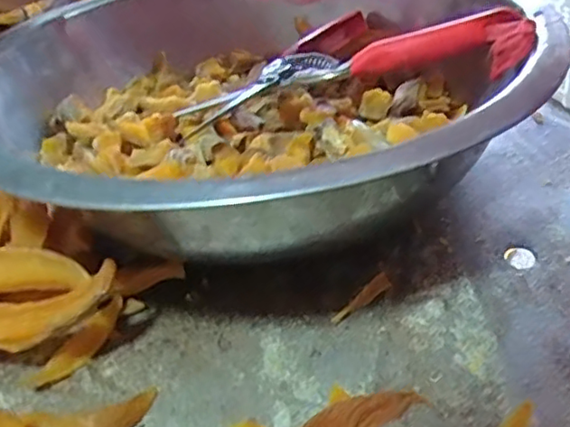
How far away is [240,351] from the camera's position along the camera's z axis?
258mm

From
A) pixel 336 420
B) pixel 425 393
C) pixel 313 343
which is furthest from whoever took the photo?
pixel 313 343

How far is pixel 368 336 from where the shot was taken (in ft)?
0.84

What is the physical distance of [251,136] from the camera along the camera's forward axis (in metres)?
0.32

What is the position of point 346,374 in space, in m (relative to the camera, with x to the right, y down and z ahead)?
(0.025, 0.065, 0.243)

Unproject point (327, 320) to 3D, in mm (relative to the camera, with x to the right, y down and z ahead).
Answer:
(19, 47, 265)

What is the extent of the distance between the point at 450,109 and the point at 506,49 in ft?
0.24

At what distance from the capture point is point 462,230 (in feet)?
0.99

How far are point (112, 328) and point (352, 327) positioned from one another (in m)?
0.10

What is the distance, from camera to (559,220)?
295 millimetres

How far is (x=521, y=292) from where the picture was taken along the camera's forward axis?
0.27 meters

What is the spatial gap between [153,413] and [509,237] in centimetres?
18.2

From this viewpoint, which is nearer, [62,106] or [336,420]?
[336,420]

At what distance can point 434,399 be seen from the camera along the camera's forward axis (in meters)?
0.23

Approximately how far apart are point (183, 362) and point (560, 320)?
0.523 ft

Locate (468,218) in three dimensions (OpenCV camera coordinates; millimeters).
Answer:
(93, 3, 306)

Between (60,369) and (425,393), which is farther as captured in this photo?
(60,369)

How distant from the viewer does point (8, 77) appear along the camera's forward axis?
34.5 centimetres

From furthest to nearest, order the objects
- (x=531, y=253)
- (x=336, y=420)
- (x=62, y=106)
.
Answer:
1. (x=62, y=106)
2. (x=531, y=253)
3. (x=336, y=420)

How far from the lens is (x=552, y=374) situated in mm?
229

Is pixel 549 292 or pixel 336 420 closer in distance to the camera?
pixel 336 420

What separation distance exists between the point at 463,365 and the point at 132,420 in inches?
5.15
